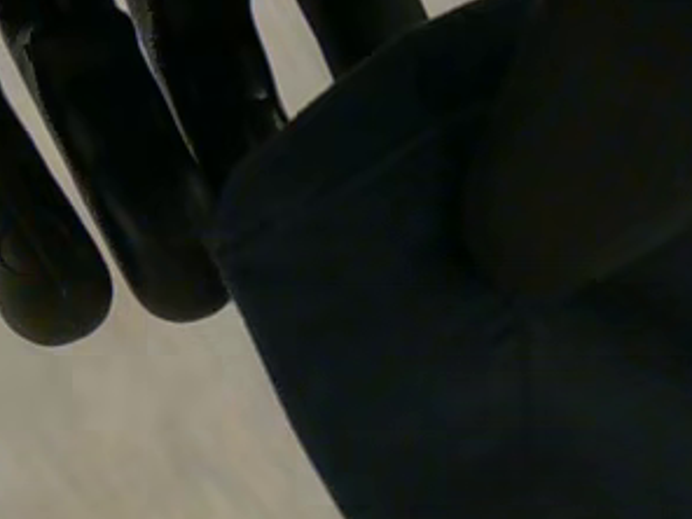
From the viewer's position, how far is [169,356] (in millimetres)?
701

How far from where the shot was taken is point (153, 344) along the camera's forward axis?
69.9 cm

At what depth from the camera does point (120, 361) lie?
0.69 metres

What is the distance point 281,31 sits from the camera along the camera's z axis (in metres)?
0.75

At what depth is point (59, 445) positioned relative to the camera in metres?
0.69

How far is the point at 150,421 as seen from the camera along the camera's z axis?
69.5 cm

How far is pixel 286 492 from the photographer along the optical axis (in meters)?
0.70
